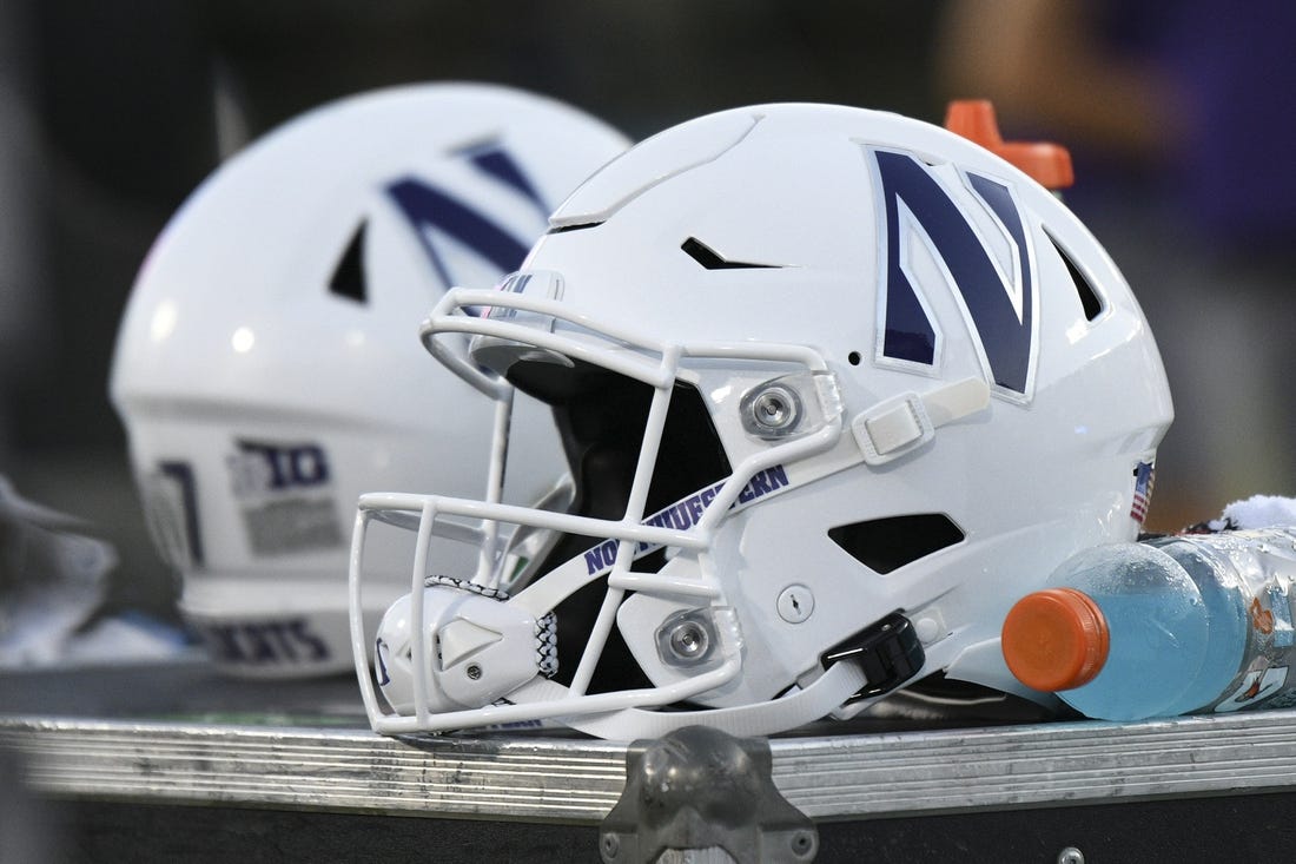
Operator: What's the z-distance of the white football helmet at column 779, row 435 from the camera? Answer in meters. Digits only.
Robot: 0.947
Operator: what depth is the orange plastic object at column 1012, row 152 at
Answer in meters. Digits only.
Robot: 1.158
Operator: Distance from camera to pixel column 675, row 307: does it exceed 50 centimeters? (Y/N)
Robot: Y
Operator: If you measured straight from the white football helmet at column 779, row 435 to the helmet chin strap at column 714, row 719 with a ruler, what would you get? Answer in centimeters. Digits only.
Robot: 11.1
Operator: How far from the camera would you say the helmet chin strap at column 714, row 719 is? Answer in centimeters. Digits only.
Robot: 94.4
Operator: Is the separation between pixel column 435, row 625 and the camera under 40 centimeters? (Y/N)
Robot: N
